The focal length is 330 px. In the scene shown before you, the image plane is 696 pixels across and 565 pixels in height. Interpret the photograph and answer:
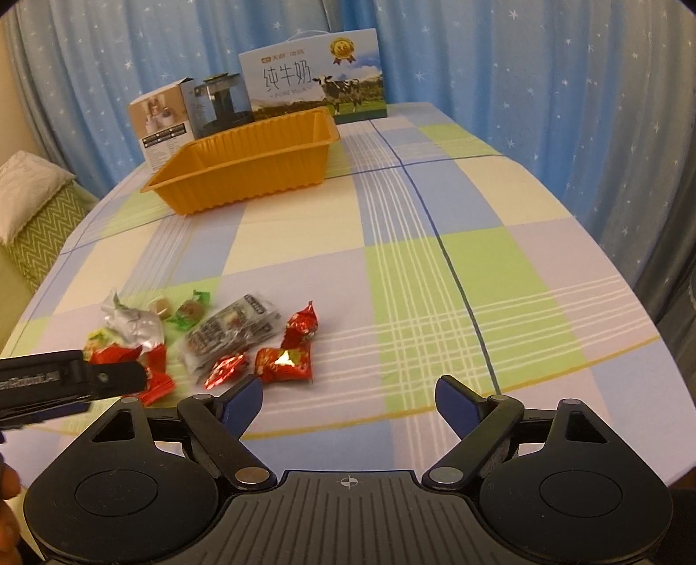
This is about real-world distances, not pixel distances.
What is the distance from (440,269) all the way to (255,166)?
10.04 inches

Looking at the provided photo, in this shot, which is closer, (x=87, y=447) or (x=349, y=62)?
(x=87, y=447)

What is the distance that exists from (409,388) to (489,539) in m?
0.170

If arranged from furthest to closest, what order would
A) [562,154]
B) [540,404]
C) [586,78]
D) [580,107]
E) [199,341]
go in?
[562,154], [580,107], [586,78], [199,341], [540,404]

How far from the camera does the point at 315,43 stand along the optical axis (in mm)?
521

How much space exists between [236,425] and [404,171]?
0.406 metres

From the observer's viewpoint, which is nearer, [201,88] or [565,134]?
[201,88]

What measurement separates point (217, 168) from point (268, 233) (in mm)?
109

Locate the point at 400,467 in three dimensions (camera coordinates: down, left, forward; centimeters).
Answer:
(10.5, -3.0, 16.5)

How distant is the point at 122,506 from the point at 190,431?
0.033m

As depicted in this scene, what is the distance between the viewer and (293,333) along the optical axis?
0.754ft

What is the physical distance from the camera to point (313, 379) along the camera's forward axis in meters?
0.218

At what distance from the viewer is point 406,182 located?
40.4cm

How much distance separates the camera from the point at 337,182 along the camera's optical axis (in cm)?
43.1

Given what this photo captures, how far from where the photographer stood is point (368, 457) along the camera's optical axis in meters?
0.172

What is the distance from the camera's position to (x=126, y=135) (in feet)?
3.361

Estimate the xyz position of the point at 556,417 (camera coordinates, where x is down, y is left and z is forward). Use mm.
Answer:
(35, -56, 70)

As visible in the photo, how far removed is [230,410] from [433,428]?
5.23 inches

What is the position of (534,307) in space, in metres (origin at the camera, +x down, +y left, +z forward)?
(0.018, -0.147, 0.232)

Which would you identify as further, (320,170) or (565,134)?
(565,134)

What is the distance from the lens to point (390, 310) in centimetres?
25.5

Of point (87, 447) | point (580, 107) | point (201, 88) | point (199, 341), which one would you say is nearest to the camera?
point (87, 447)

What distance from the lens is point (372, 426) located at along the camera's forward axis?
0.187m
